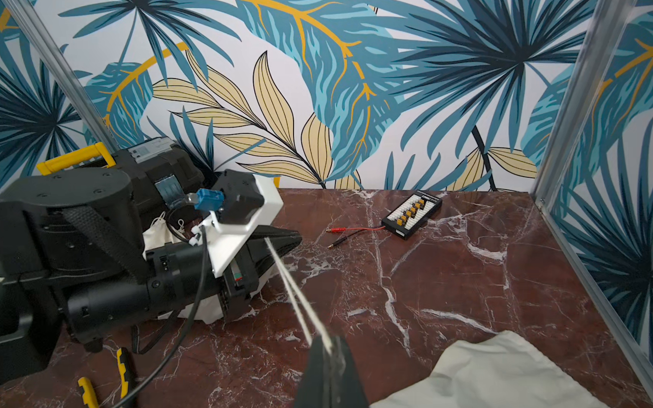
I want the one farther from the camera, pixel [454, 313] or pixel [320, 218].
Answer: pixel [320, 218]
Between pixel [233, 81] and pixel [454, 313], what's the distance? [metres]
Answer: 0.671 m
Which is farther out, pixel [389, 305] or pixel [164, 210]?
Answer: pixel [164, 210]
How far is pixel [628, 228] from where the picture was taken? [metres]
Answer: 0.408 m
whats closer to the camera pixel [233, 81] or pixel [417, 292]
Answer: pixel [417, 292]
